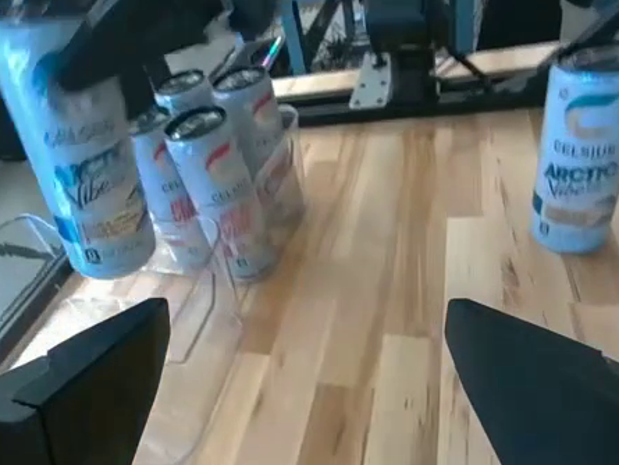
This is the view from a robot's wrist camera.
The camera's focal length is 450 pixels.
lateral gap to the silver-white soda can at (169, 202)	11cm left
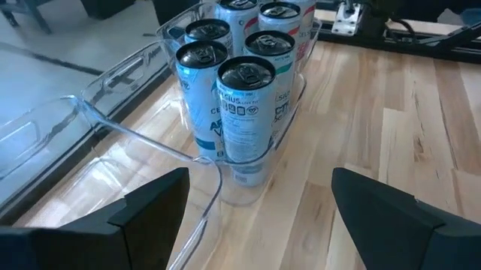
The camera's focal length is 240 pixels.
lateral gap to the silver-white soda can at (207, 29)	5cm left
